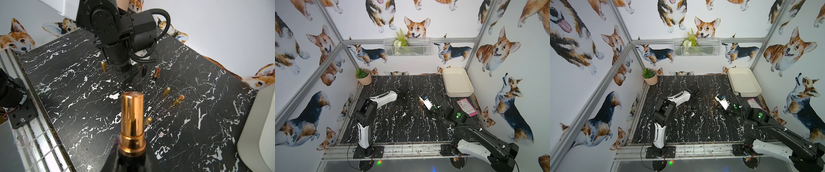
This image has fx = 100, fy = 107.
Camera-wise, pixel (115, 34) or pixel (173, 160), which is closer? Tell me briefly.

That would be pixel (115, 34).

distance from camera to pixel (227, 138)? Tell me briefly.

Looks like 338 millimeters.

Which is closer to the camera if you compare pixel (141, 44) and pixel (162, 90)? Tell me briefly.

Pixel (141, 44) is closer.

